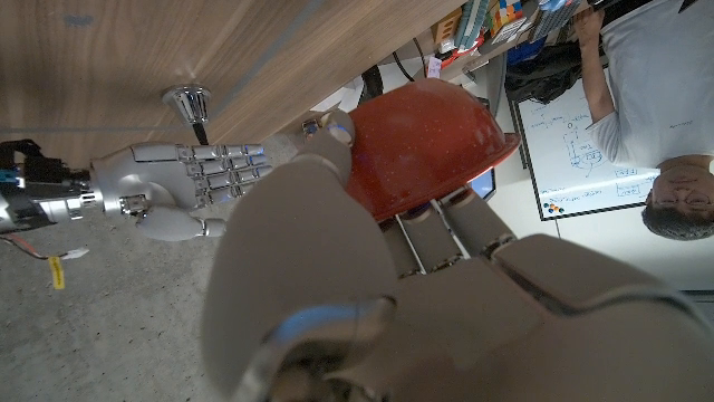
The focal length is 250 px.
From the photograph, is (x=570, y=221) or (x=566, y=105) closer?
(x=566, y=105)

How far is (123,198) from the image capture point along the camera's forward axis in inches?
11.19

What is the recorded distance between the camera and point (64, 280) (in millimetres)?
521

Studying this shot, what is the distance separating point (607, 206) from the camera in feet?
5.02

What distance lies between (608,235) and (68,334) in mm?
2652

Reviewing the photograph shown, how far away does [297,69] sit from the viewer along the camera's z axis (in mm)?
472

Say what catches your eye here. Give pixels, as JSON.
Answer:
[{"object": "bowl", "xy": [430, 151]}]

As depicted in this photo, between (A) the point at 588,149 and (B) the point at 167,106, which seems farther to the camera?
(A) the point at 588,149

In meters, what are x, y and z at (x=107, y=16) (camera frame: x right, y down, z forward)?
(-0.254, -0.183, 0.250)

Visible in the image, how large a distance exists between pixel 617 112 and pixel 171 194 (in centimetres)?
154.9

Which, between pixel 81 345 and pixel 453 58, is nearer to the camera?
pixel 81 345

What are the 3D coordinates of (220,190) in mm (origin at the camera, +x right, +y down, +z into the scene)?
(-201, -31, 360)

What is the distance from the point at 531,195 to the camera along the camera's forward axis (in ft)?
6.50

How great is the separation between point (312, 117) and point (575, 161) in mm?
1646

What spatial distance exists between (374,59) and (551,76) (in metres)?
1.26

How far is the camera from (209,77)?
1.323ft

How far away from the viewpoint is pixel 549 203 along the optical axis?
5.499 ft

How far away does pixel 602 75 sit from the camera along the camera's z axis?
1028 mm
